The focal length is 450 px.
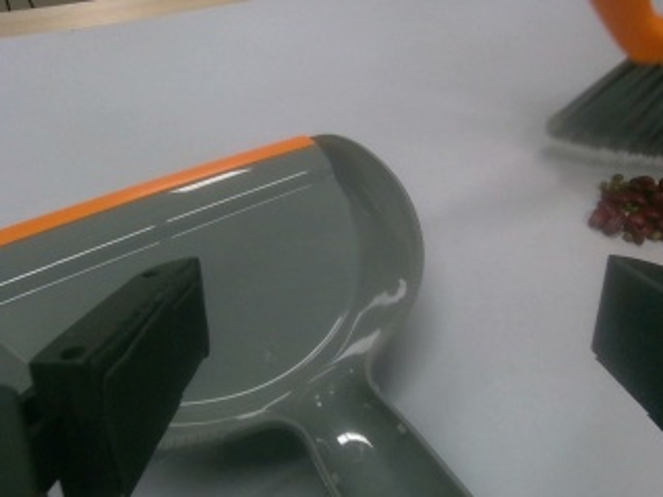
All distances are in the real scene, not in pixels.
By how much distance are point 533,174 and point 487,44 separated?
173 mm

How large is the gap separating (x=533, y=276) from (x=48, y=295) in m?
0.209

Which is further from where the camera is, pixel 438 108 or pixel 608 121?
pixel 438 108

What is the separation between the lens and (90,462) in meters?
0.065

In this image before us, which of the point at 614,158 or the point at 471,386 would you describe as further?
the point at 614,158

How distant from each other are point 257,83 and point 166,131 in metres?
0.075

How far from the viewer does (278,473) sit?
0.481ft

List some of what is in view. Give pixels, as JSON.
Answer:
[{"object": "dustpan handle", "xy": [363, 444]}]

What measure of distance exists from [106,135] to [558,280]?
0.821 ft

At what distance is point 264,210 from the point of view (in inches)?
8.71

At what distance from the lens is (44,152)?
0.797 ft

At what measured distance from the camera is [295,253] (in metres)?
0.206

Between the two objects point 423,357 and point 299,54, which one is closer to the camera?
point 423,357

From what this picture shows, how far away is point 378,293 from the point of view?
197 mm

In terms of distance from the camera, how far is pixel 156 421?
0.250ft

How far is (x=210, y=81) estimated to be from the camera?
0.301 m

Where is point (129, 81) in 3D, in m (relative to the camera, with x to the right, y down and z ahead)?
(-0.129, -0.107, 0.293)

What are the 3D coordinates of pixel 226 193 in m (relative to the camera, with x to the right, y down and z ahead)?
(-0.051, -0.027, 0.225)
